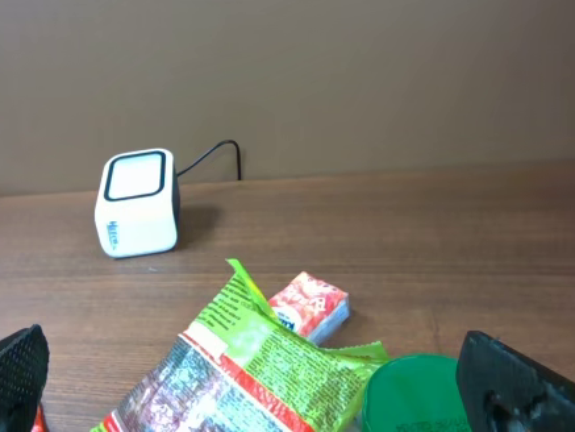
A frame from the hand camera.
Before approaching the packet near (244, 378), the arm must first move 0.6 centimetres to the left and 13.6 centimetres down.
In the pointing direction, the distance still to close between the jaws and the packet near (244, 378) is 11.4 centimetres.
